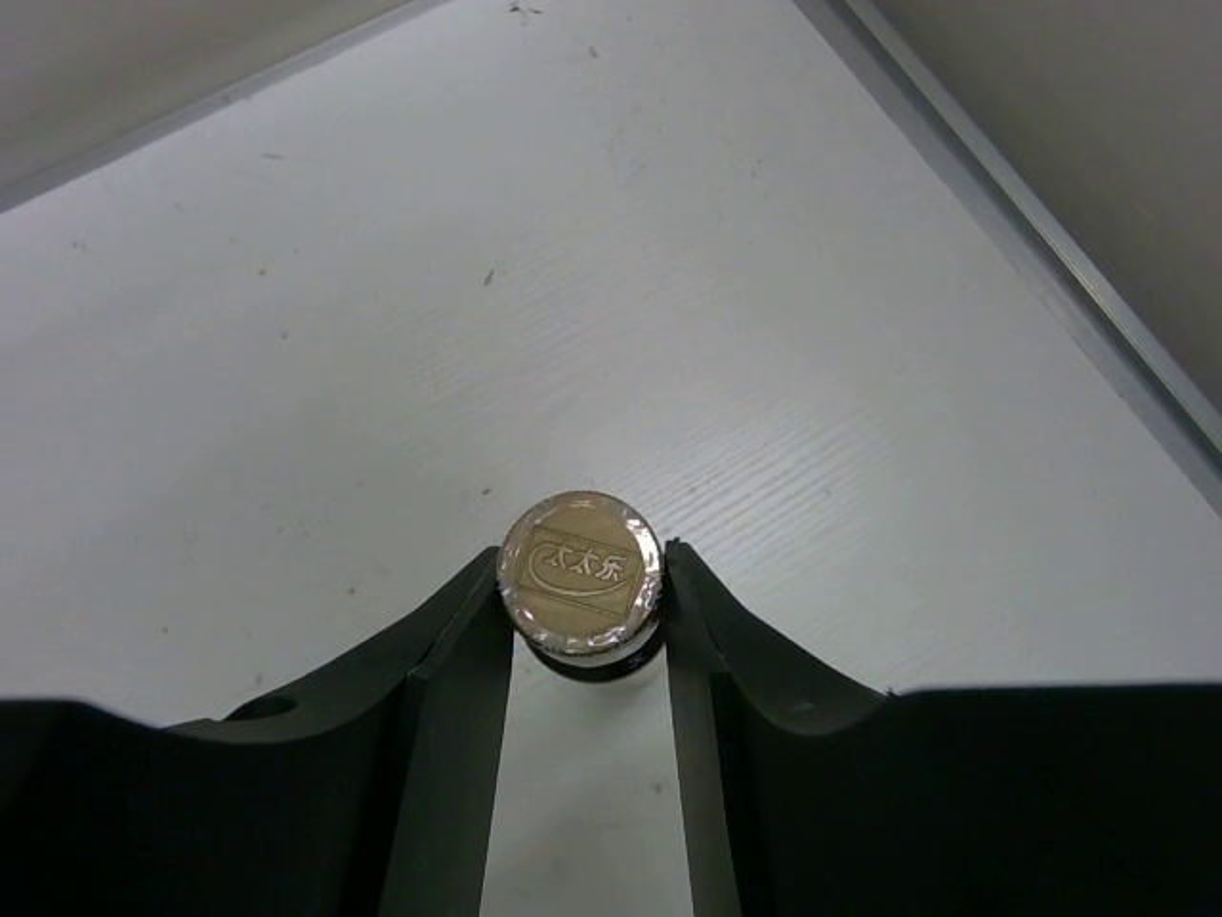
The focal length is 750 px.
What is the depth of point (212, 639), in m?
0.272
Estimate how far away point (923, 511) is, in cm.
27.9
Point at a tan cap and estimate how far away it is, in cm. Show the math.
Position in the image: (579, 564)
Edges: (580, 491), (580, 665)
Span in the image = 665 - 491 = 174 px
Real span ≈ 2.9 cm
Depth = focal length * real span / span in the image = 750 * 2.9 / 174 = 12.5 cm
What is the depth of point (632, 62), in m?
0.339
